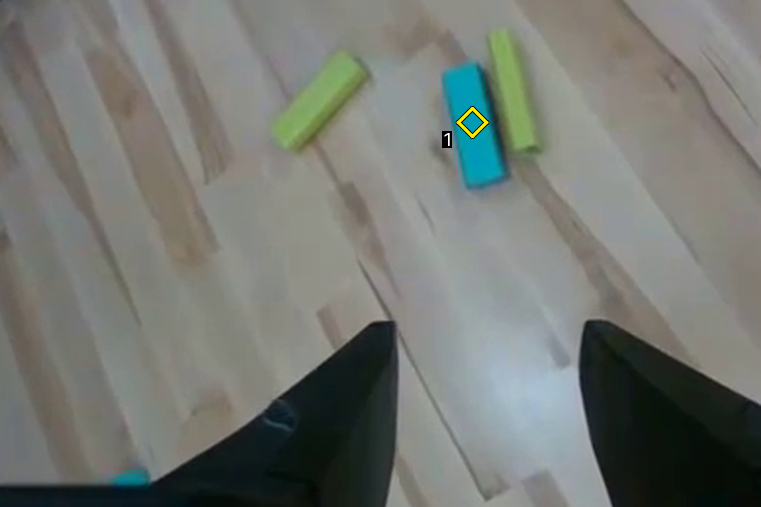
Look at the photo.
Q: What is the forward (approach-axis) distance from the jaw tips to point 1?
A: Close to 12 inches.
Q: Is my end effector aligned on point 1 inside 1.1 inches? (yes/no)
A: yes
